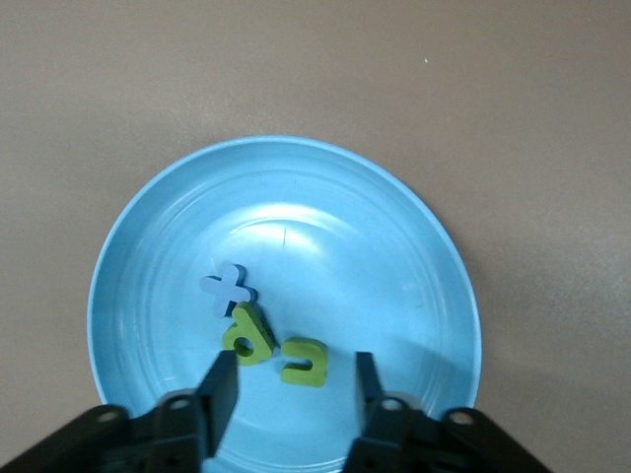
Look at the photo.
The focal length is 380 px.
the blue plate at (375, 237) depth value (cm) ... 19
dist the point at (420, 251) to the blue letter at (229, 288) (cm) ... 10
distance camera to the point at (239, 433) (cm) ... 21
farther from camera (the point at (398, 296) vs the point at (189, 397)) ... point at (398, 296)
